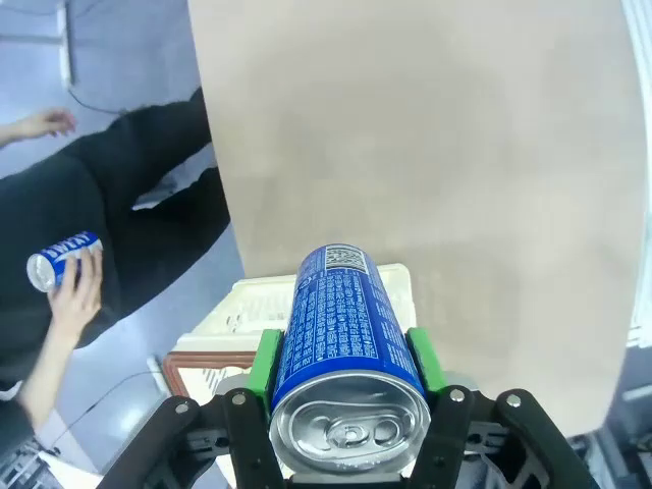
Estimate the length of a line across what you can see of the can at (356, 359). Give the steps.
True size ≈ 4.3 cm
Endpoints: (280, 359), (412, 359)
Size in the image = 412 - 280 = 132 px
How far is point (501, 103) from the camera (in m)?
0.39
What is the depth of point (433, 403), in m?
0.10
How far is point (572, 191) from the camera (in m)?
0.40
